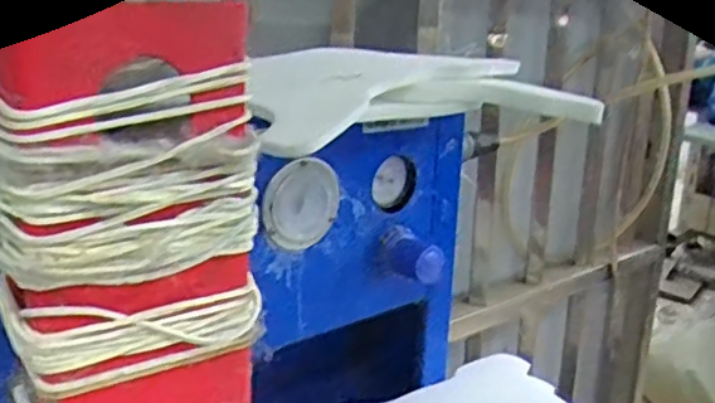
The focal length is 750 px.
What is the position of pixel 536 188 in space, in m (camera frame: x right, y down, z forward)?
(0.211, -0.016, 0.878)

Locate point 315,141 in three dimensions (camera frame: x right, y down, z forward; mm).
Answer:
(-22, -31, 385)

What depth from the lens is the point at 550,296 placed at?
3.079 feet

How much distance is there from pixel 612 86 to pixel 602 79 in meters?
0.029

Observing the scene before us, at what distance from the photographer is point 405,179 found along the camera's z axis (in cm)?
52.6

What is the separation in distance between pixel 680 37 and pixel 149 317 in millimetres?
934

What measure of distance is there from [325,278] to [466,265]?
1.271ft

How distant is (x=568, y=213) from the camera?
929 millimetres

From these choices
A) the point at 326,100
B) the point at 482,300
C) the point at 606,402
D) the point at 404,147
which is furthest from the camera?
the point at 606,402

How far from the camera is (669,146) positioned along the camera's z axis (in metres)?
0.958

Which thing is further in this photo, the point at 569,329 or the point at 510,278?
the point at 569,329

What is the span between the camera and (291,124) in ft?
1.297

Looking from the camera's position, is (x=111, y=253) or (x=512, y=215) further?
(x=512, y=215)

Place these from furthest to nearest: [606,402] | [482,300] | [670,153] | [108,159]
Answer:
[606,402], [670,153], [482,300], [108,159]

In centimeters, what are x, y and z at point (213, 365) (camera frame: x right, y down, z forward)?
(-4.0, 4.6, 20.8)

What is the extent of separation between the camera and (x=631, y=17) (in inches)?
33.74

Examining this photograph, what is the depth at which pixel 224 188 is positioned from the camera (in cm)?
19.2

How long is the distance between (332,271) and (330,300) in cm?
2.0

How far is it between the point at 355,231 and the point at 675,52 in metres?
0.609

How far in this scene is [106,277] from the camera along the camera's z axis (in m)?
0.169

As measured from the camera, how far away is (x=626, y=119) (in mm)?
992

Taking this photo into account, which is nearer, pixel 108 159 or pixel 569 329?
pixel 108 159

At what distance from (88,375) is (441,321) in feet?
1.379
